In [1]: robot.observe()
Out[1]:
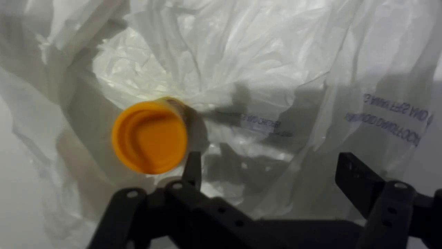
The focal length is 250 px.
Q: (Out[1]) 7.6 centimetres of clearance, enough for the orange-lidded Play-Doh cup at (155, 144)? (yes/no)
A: yes
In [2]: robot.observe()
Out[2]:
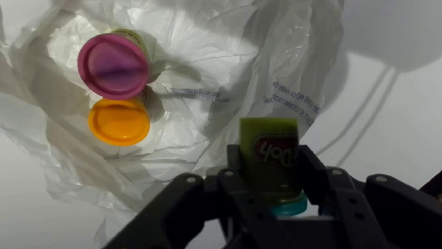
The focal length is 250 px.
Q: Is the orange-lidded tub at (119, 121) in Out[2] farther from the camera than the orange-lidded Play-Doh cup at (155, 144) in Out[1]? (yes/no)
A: yes
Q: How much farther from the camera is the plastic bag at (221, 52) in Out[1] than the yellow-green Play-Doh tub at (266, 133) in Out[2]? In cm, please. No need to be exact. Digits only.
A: 5
